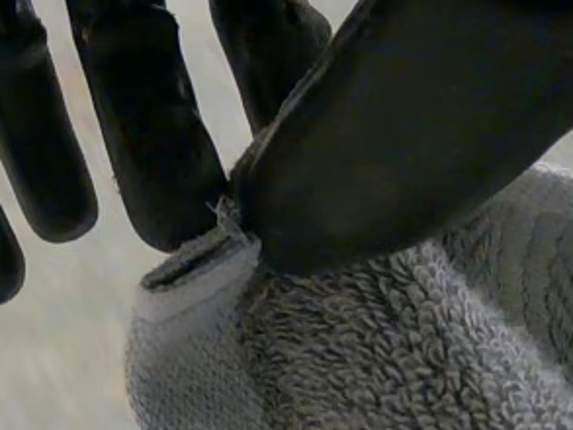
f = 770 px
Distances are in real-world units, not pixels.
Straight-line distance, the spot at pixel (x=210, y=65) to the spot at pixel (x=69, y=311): 202 mm.
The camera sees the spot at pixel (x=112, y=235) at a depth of 530 mm.
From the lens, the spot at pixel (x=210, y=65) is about 564 mm away.
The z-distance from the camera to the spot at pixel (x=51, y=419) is 504 mm.
